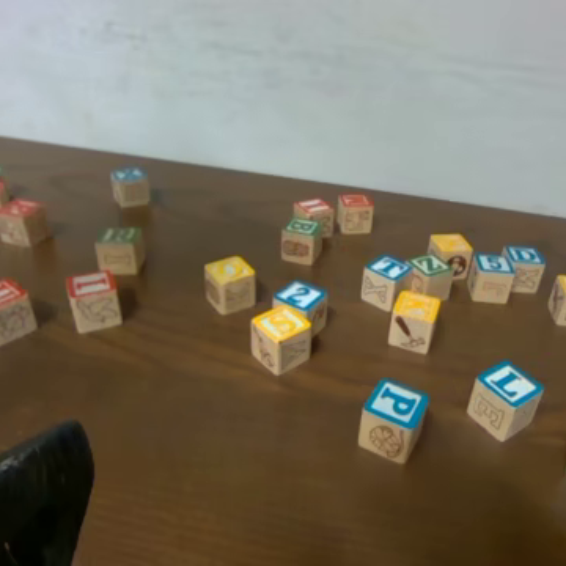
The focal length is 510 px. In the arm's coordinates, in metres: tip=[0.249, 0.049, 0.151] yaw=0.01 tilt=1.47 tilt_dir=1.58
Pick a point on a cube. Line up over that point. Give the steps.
Cube: pixel (508, 393)
Spot straight below the gripper: below the picture
Gap right in the picture ~ 0.104 m
Gap up in the picture ~ 0.163 m
Picture right, in the arm's axes = (cos(yaw), sin(yaw)) = (cos(0.01), sin(0.01)) = (1.000, 0.010)
Picture up, in the arm's axes = (-sin(yaw), cos(yaw)) = (-0.010, 1.000)
Move = gap right * picture right + gap up * picture up = 0.104 * (1.000, 0.010) + 0.163 * (-0.010, 1.000) = (0.102, 0.164) m
Goal = tip + move = (0.249, 0.049) + (0.102, 0.164) = (0.351, 0.213) m
Distance to move = sqrt(0.102**2 + 0.164**2) = 0.193 m
Lined up to begin with (within 0.02 m)? 0.193 >= 0.02, so no
